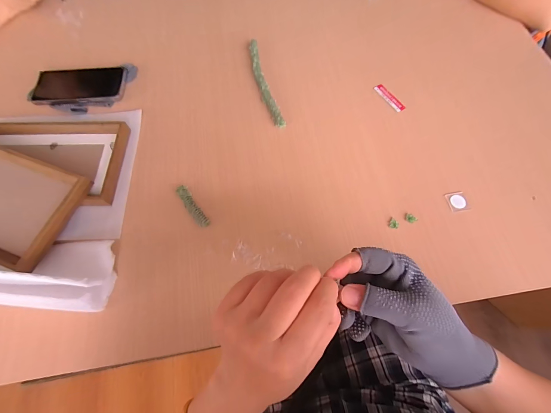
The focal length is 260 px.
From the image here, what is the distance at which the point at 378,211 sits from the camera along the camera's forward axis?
16.07 inches

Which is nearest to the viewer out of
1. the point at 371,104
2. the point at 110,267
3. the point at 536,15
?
the point at 110,267

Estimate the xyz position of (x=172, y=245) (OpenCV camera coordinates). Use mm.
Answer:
(-153, 59, 391)

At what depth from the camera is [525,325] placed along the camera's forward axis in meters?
0.975

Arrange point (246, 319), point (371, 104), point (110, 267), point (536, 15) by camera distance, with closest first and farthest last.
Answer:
point (246, 319), point (110, 267), point (371, 104), point (536, 15)

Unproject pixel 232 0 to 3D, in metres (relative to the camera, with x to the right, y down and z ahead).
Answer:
(-0.100, -0.481, 0.615)

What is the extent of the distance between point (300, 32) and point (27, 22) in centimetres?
59.1

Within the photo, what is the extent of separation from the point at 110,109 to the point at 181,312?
1.280 ft

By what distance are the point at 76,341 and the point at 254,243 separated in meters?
0.263

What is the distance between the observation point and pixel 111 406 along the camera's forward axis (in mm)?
886

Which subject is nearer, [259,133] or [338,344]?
[259,133]

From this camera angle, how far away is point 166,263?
38.4 cm

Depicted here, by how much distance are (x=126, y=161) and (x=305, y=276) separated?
0.387m

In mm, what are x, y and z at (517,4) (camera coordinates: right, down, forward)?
(501, -418, 545)

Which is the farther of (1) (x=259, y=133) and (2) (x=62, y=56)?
(2) (x=62, y=56)

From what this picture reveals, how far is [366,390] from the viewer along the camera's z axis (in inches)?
17.32

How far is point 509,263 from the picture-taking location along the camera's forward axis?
0.374m

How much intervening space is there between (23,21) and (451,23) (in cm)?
92.6

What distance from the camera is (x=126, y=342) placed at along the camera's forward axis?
34.4 centimetres

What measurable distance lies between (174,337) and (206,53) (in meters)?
0.528

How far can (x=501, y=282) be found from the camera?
1.187ft

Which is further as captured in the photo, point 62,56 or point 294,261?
point 62,56

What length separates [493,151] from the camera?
1.478ft
